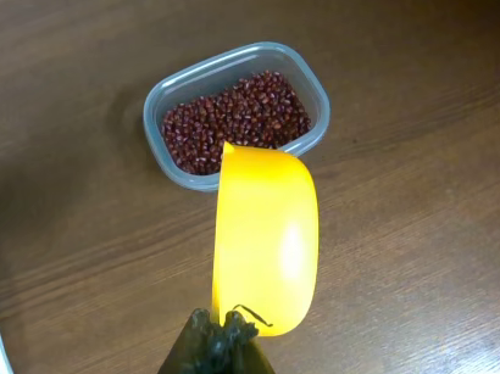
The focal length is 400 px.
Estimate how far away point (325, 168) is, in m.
0.41
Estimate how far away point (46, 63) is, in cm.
46.7
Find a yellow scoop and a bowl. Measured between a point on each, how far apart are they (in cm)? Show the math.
Yellow scoop: at (266, 247), depth ≈ 9.5 cm
Bowl: at (212, 76), depth ≈ 38.2 cm
Offset across the image ≈ 12.2 cm
Depth offset = 38.2 − 9.5 = 28.7 cm
Total distance = √(offset across the image² + depth offset²) = √(12.2² + 28.7²) = 31.2 cm
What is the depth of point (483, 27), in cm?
47.4
